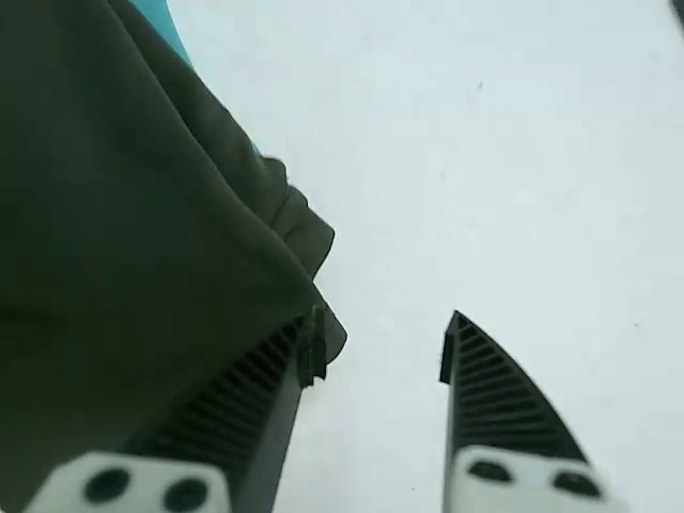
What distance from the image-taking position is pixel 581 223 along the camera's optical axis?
9.57 inches

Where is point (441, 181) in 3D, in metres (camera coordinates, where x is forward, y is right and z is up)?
(0.231, 0.043, 0.036)

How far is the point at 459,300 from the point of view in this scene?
23.6 cm

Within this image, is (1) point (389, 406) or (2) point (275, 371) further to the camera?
(1) point (389, 406)

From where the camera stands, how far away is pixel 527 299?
24.1 cm

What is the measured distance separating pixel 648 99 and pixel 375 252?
6.28 inches

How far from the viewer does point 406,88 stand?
0.741 feet

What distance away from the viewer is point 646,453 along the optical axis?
0.255 meters

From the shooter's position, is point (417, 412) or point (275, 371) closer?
point (275, 371)

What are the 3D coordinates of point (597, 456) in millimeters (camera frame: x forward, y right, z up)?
(250, 127, -103)

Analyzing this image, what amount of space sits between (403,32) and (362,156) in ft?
0.197

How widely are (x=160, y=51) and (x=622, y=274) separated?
0.235 metres

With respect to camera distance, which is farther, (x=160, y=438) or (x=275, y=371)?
(x=275, y=371)

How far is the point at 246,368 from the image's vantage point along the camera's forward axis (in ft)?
0.344

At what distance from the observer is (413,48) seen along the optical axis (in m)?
0.225

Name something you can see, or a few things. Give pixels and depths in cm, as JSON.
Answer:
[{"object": "teal shirt", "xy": [176, 36], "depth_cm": 19.3}]

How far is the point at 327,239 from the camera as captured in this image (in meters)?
0.222

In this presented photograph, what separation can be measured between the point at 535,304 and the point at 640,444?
3.80 inches
